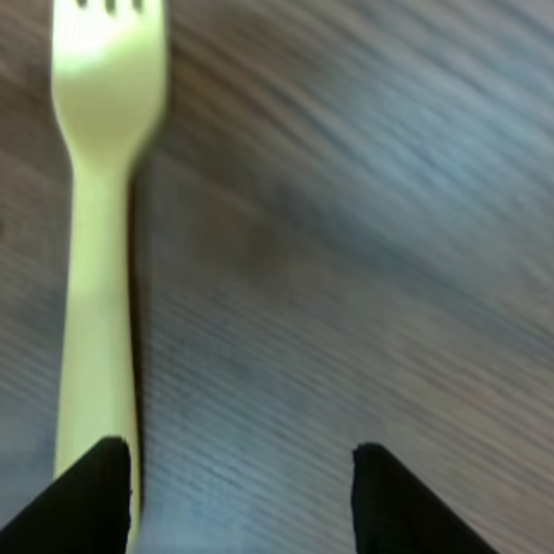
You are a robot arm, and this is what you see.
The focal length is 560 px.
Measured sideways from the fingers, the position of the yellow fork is 3.0 cm left.
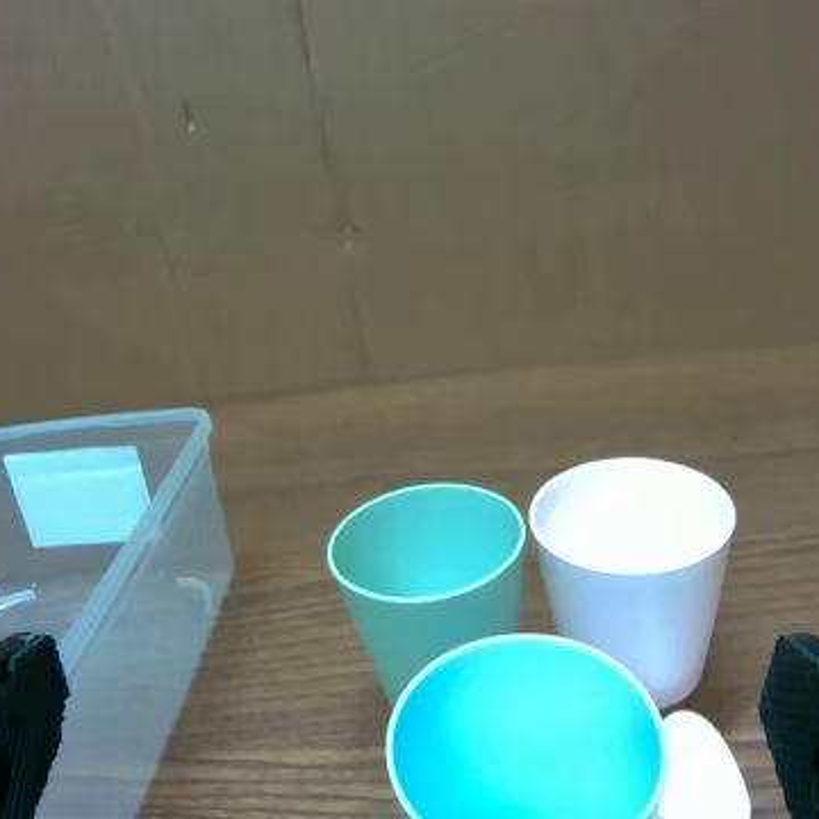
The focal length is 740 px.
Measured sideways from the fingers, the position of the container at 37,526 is 21.6 cm left.
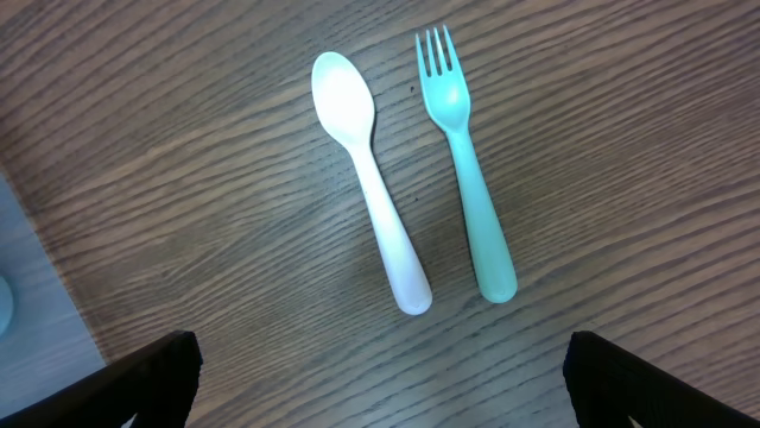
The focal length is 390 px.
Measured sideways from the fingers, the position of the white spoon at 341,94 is 2.1 cm left.
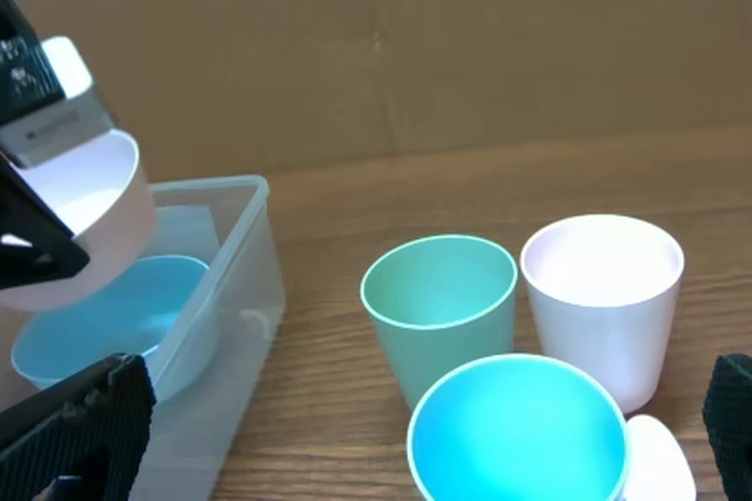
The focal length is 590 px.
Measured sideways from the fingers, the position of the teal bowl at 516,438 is 3.9 cm right.
